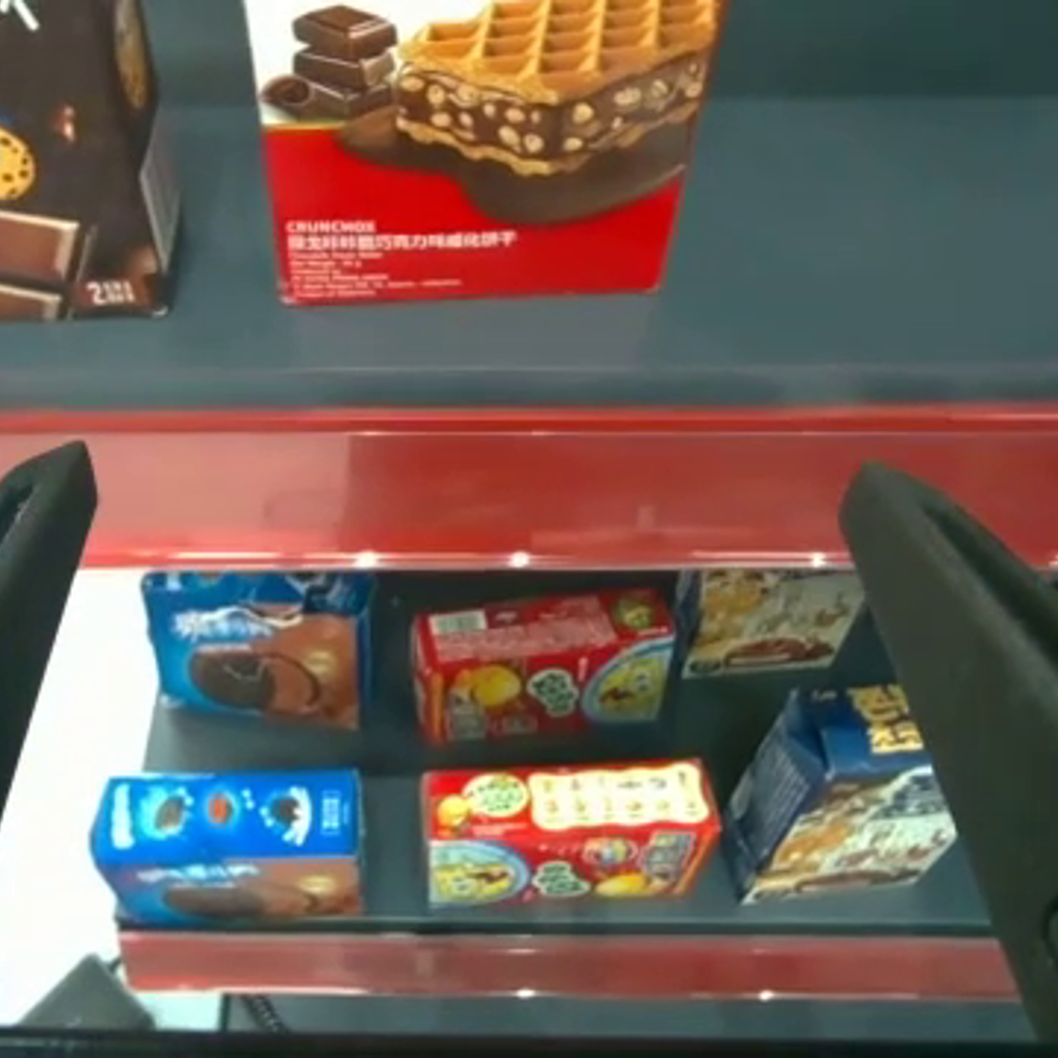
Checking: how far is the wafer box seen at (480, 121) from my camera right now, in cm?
24.3 cm
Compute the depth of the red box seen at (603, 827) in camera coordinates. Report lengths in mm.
506 mm
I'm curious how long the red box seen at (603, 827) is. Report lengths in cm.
15.4 cm
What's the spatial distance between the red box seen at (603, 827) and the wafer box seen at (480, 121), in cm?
37.9 cm
